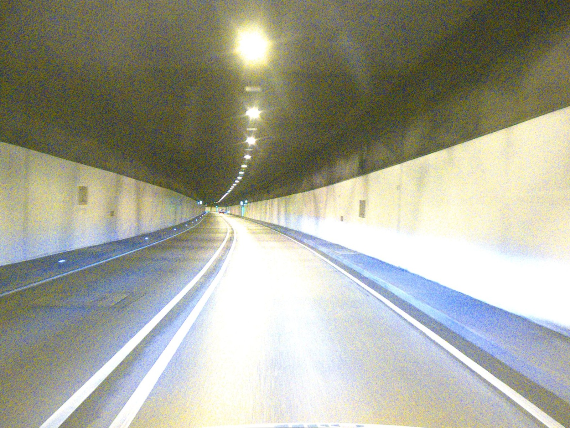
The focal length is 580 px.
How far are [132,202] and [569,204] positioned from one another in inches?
927

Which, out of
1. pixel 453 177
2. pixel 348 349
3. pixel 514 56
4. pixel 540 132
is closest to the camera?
pixel 348 349

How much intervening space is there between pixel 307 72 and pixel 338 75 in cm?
85

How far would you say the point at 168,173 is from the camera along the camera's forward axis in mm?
41784

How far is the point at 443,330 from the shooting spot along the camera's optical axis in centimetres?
768

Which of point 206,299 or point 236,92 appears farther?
point 236,92

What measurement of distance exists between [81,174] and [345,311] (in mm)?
12998

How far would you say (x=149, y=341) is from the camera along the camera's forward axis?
22.0 ft

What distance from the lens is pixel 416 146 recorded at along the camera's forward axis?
13.8m

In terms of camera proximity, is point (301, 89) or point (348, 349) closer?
point (348, 349)

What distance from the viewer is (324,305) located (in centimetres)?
941

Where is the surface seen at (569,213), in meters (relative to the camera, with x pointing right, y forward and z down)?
(3.39, 6.83, 0.00)

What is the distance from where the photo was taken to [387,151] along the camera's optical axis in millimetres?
17005

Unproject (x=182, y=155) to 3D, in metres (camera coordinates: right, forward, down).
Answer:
(-6.83, 38.55, -3.72)

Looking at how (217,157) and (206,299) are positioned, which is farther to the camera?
(217,157)

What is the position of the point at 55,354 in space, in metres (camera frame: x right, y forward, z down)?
(-2.36, 5.95, 1.38)

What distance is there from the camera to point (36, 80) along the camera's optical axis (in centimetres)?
1474

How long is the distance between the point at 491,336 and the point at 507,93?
12.9 ft

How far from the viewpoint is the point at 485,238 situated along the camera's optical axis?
30.7 feet

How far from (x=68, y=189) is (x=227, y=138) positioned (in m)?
11.9

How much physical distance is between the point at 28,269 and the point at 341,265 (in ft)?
27.5

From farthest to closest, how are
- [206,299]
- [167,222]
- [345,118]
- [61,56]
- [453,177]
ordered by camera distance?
[167,222], [345,118], [61,56], [453,177], [206,299]

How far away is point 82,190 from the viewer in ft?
63.3
